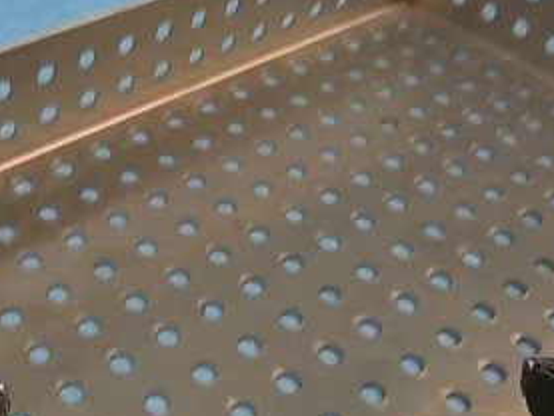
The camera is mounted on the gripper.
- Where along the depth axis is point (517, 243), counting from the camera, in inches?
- 10.4 in
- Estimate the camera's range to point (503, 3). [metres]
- 0.337 m
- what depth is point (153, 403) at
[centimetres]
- 19.8 cm
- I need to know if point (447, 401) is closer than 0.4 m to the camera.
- yes
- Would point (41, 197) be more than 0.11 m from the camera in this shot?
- yes
